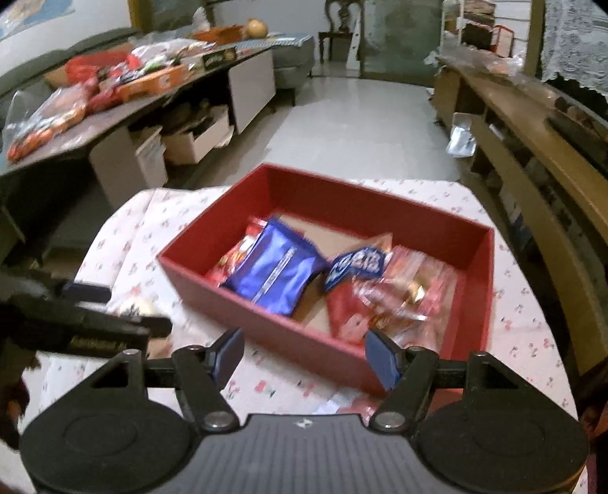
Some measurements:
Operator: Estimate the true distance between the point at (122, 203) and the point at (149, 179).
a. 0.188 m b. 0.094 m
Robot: a. 0.188 m
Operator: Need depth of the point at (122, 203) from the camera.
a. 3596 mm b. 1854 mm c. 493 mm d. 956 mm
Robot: c. 493 mm
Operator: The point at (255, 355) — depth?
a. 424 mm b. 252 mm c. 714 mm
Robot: b. 252 mm
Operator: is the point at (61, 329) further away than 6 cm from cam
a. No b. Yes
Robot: b. Yes
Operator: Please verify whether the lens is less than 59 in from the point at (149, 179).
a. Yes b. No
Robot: a. Yes
